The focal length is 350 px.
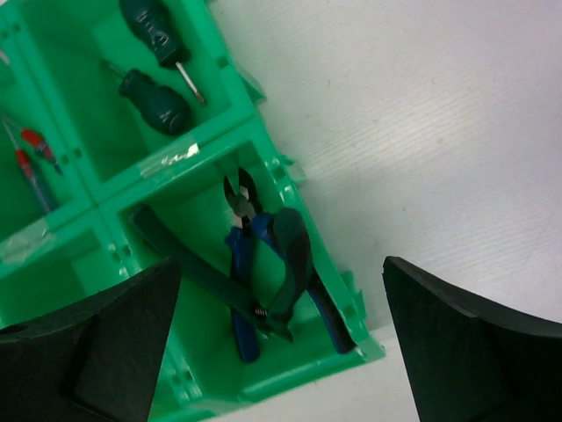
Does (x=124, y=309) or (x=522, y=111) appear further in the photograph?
(x=522, y=111)

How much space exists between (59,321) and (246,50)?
0.806ft

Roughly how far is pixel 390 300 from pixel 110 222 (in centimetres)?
17.5

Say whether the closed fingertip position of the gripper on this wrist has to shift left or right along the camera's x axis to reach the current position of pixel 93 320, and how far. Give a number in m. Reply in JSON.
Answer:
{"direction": "left", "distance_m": 0.045}

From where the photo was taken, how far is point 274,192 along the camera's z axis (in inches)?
10.58

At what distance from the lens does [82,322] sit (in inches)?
3.19

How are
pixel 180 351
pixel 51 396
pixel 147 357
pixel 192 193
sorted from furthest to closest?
1. pixel 192 193
2. pixel 180 351
3. pixel 147 357
4. pixel 51 396

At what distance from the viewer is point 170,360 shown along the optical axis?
21.5 centimetres

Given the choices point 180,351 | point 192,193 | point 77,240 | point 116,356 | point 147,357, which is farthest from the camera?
point 192,193

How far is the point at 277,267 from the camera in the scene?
0.276 meters

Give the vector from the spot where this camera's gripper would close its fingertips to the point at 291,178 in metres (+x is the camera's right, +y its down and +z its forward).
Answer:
(0.005, -0.043, 0.047)

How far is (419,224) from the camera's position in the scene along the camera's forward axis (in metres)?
0.258

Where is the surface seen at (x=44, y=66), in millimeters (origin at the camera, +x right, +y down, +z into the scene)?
(-152, -93, 216)

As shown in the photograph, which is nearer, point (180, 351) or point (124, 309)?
point (124, 309)

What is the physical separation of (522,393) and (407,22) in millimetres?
257

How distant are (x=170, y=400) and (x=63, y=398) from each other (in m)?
0.228

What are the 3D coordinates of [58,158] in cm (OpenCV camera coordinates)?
(-14.5, -3.5, 21.8)

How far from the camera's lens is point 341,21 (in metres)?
0.257

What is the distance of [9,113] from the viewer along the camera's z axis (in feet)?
0.996

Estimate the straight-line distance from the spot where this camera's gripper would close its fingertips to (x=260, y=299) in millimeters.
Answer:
141

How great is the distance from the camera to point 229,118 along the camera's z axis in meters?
0.198

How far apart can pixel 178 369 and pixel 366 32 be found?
26.8cm

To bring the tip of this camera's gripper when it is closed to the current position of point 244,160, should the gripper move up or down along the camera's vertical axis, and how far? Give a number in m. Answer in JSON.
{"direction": "up", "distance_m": 0.060}

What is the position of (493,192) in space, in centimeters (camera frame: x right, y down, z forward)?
(15.0, -1.5, 24.7)

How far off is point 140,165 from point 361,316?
6.30 inches

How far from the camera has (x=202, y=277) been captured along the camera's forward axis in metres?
0.241

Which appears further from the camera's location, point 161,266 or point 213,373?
point 213,373
